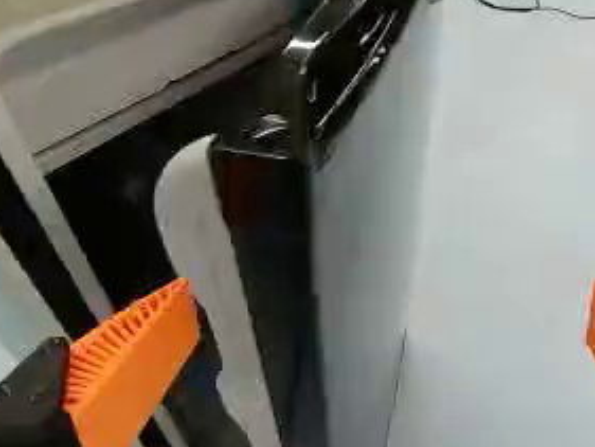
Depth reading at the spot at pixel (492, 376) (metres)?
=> 0.89 m
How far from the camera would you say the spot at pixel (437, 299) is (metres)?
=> 1.02 m
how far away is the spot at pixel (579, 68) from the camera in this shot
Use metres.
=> 1.76 m
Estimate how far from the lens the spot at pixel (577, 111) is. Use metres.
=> 1.55 m
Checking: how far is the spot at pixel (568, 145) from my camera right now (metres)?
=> 1.42 m
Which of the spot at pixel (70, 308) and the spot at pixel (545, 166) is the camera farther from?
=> the spot at pixel (545, 166)
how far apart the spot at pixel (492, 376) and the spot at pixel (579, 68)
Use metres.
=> 1.44 m
